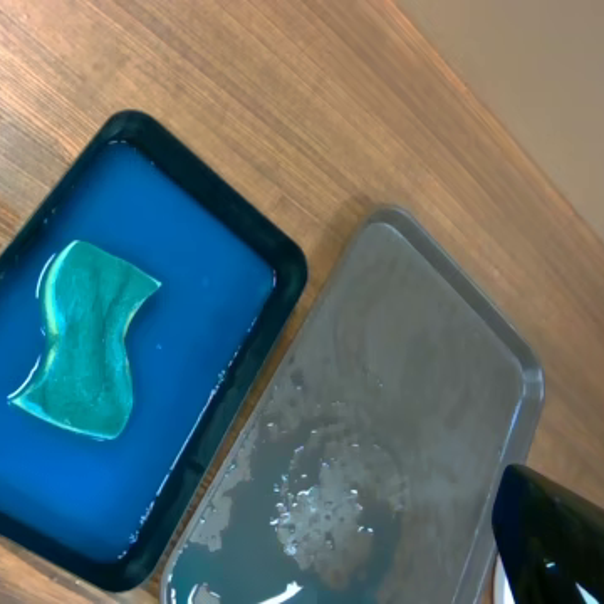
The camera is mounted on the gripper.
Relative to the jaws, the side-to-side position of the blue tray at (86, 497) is 90 mm to the left.
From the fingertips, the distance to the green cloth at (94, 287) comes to 282 mm.
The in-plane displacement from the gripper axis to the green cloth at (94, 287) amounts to 85 mm to the left and 78 mm down.
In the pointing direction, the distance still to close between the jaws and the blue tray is 194 mm.
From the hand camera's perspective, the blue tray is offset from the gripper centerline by 201 mm down.
